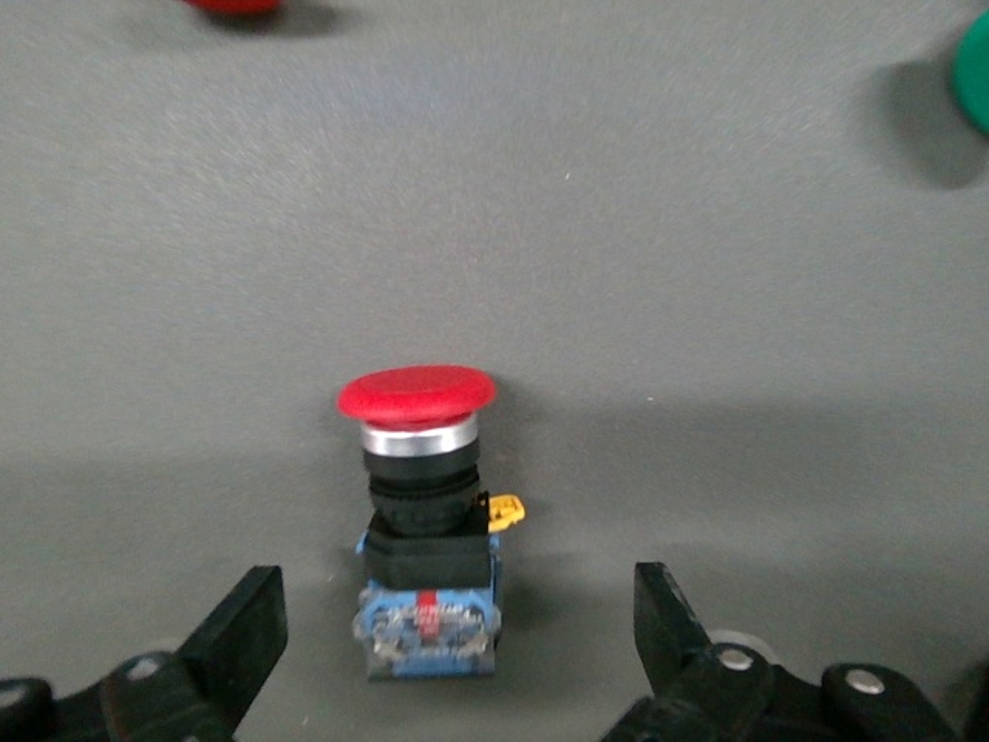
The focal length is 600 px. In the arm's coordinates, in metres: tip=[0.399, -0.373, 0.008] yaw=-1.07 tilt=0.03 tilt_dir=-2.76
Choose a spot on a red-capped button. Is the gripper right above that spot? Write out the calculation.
Red-capped button: at (421, 495)
Spot straight below the gripper: (461, 604)
Offset right in the picture ≈ -0.008 m
Offset up in the picture ≈ 0.037 m
Picture right, in the arm's axes = (cos(yaw), sin(yaw)) = (cos(-1.07), sin(-1.07)) = (0.480, -0.877)
Picture up, in the arm's axes = (-sin(yaw), cos(yaw)) = (0.877, 0.480)
Move = offset right × picture right + offset up × picture up = -0.008 × (0.480, -0.877) + 0.037 × (0.877, 0.480) = (0.029, 0.025) m
Goal = tip + move = (0.399, -0.373) + (0.029, 0.025) = (0.428, -0.348) m
Length of the move = √(0.029² + 0.025²) = 0.038 m
Lined up (within 0.02 m)? 0.038 ≥ 0.02, so no
